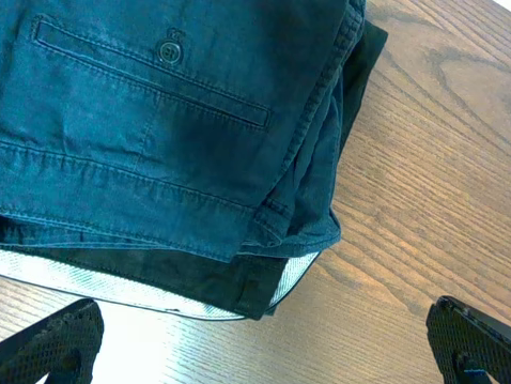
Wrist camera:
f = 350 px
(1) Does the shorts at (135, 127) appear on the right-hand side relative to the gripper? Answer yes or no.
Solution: no
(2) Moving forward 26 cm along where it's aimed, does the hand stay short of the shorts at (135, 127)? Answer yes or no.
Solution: no
